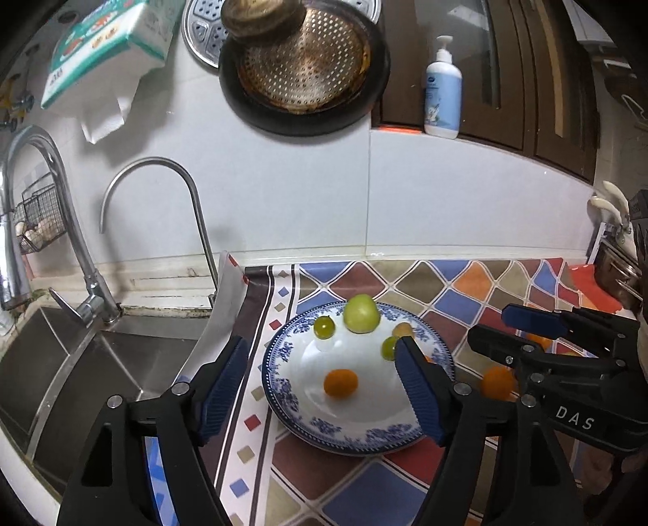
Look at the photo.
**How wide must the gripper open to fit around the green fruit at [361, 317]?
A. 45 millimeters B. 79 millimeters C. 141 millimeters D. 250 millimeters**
A. 45 millimeters

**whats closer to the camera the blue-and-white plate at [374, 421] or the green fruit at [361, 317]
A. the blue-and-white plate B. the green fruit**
A. the blue-and-white plate

